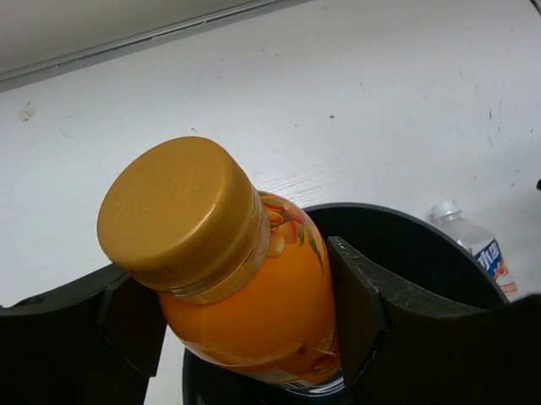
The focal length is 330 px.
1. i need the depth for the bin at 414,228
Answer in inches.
8.2
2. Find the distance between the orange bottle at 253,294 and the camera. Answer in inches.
3.8
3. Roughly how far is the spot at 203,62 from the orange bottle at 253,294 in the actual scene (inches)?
19.9
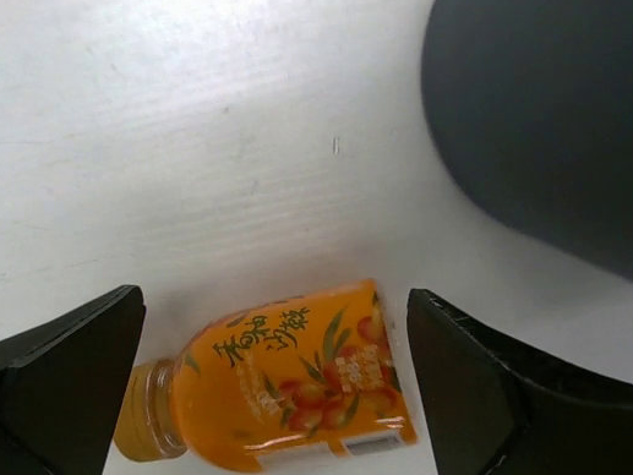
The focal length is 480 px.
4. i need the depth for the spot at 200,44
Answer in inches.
7.5
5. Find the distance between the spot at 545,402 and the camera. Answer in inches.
2.8
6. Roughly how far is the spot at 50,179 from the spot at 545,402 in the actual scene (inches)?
7.6
